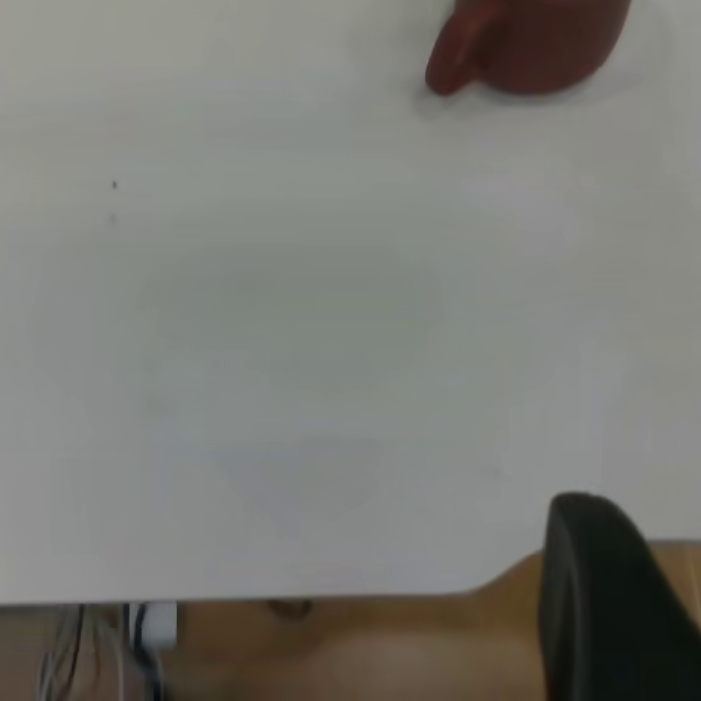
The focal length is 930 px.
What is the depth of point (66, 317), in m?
0.51
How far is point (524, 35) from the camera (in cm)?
49.3
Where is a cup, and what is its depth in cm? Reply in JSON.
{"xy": [529, 31], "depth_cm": 48.9}
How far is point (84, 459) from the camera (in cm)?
48.6
